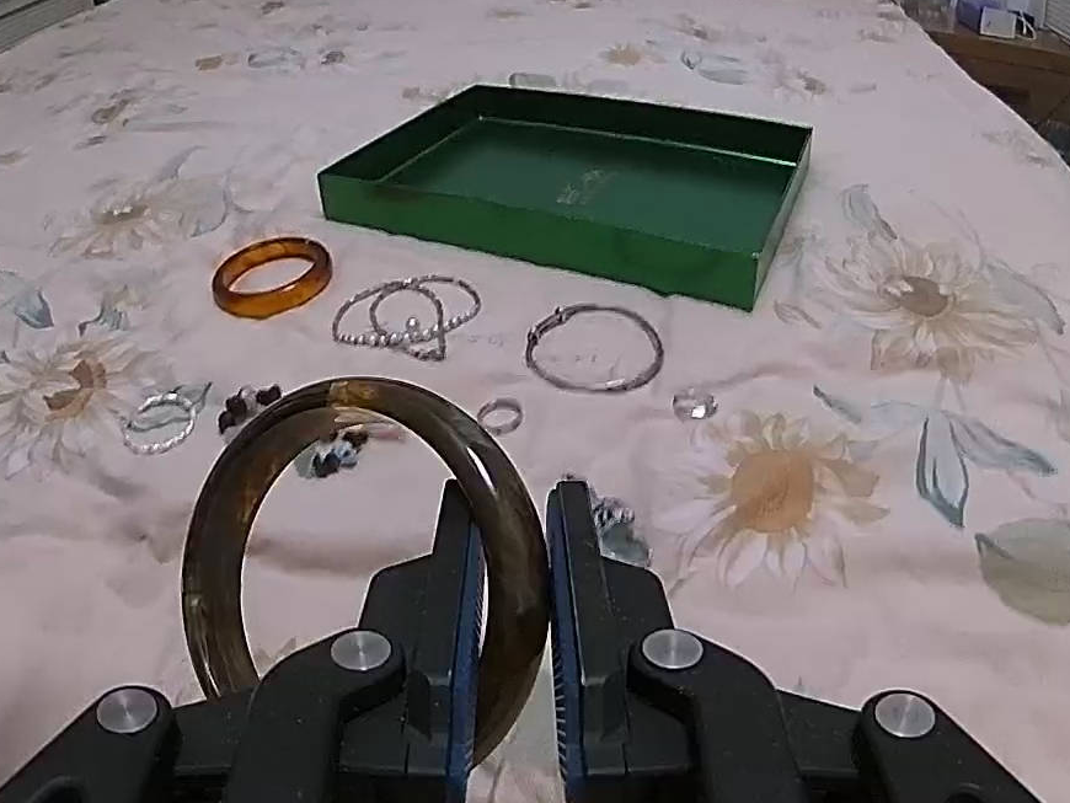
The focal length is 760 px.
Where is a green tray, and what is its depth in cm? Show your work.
Position in the image: (670, 201)
Edges: (371, 141), (786, 220)
Apparent span = √((786 - 371)² + (220 - 141)²) = 422 px
True span ≈ 30.9 cm
Depth = focal length × true span / apparent span = 760 × 30.9 / 422 = 55.6 cm
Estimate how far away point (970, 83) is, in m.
0.786
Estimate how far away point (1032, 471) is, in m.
0.272
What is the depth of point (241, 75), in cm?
87.1
